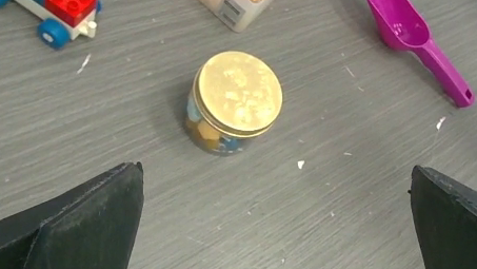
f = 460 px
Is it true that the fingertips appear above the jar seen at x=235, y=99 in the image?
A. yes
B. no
B
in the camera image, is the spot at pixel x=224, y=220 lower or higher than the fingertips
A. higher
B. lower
B
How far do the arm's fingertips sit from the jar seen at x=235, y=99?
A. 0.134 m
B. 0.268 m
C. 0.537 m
B
